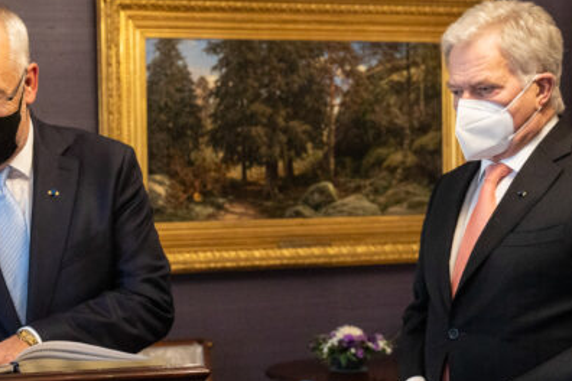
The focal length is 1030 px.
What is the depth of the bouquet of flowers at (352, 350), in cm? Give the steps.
Edge pixels: (311, 347), (393, 346)
Physical size ≈ 36.2 cm
Apparent size = √((393 − 311)² + (347 − 346)²) = 82 px
Depth = focal length × physical size / apparent size = 1030 × 36.2 / 82 = 454.7 cm
